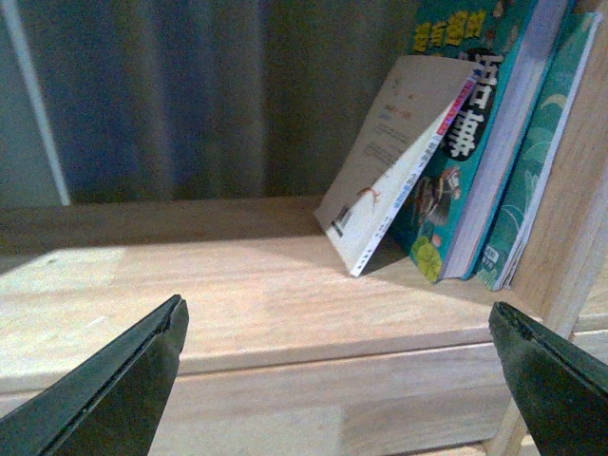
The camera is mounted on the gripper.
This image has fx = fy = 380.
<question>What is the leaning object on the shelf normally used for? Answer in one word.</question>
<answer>Reading</answer>
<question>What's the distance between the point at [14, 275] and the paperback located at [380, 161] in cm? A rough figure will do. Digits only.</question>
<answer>36</answer>
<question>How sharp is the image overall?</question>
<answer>Somewhat soft and grainy</answer>
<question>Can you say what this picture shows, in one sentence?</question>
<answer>A pale wooden shelf holds a few books at its right end, one of them leaning, with two dark gripper fingers in the foreground.</answer>
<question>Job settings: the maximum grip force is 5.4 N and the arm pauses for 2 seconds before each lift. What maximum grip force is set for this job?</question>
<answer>The maximum grip force is set to 5.4 N.</answer>
